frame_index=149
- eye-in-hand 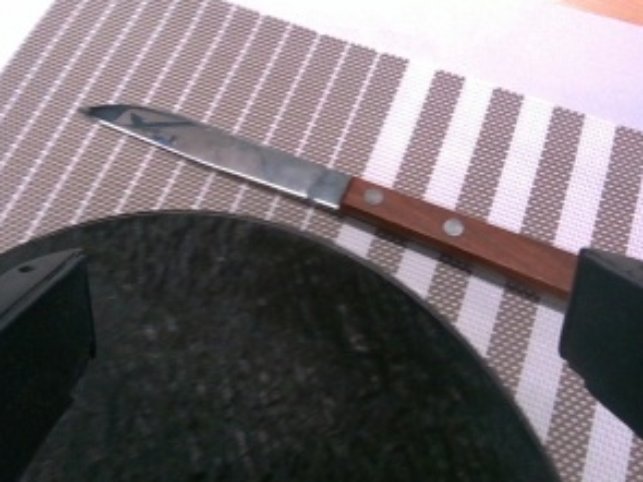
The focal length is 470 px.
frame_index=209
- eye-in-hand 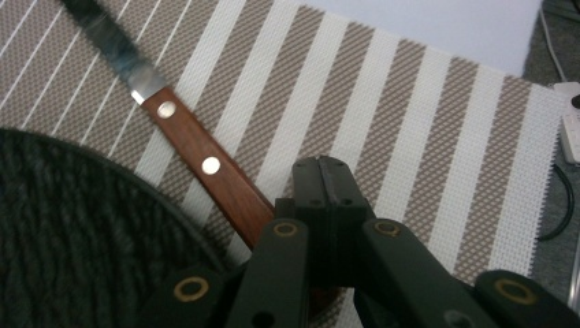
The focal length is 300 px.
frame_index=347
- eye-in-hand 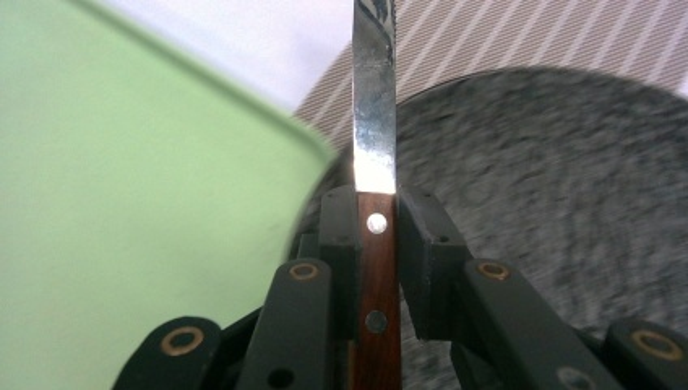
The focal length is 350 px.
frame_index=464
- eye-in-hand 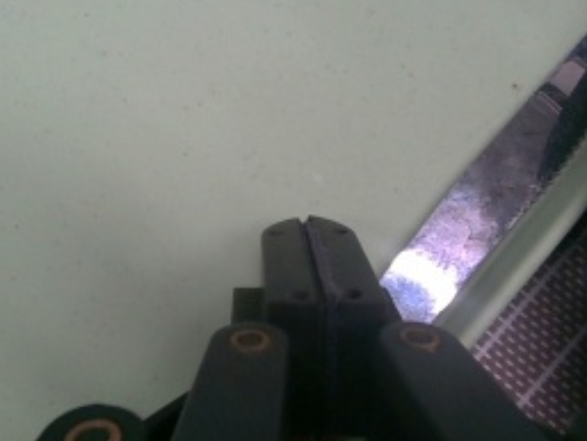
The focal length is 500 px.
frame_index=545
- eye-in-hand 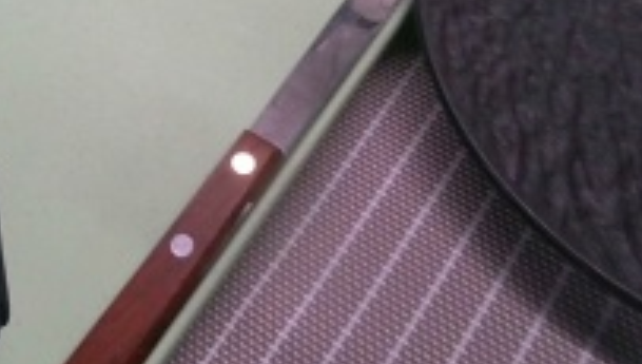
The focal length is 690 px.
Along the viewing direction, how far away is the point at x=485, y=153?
Approximately 7 inches.

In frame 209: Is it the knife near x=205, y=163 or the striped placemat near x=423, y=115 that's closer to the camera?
The knife is nearer the lens.

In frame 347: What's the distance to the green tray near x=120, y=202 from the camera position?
About 7 inches.

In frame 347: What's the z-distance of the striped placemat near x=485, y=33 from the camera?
Close to 7 inches.

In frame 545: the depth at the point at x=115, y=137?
About 8 inches.

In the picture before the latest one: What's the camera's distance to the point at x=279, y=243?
I'd estimate 4 inches.

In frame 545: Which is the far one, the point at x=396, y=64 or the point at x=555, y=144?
My answer is the point at x=396, y=64.

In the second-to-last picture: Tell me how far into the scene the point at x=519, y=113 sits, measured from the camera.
The camera is 5 inches from the point at x=519, y=113.

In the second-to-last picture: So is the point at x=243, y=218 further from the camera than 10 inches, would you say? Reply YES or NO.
NO

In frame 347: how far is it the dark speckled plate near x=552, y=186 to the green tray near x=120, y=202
8 inches or so.

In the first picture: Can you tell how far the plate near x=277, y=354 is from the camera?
About 5 inches.

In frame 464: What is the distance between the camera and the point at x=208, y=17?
5 inches, roughly.

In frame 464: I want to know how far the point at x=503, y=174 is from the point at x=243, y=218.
Just about 2 inches.

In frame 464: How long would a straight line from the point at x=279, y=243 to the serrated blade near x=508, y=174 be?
Just about 2 inches.

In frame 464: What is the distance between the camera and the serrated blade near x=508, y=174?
The depth is 4 inches.

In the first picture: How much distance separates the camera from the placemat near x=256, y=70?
I'd say 7 inches.

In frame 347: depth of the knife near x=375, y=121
Somewhere near 4 inches.

